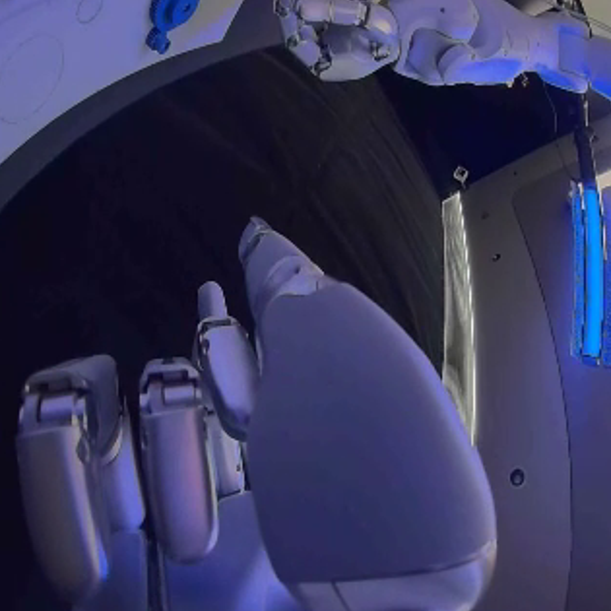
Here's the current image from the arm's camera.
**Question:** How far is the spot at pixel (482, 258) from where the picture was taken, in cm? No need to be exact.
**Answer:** about 202 centimeters

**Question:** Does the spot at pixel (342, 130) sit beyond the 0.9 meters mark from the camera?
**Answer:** yep

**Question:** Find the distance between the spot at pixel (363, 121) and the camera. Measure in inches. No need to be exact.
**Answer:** about 71 inches

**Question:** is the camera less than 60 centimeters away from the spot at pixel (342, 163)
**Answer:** nope

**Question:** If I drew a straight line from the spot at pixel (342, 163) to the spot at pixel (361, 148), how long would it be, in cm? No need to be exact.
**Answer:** about 37 centimeters

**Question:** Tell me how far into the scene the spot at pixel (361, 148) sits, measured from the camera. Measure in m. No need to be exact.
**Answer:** about 1.65 meters

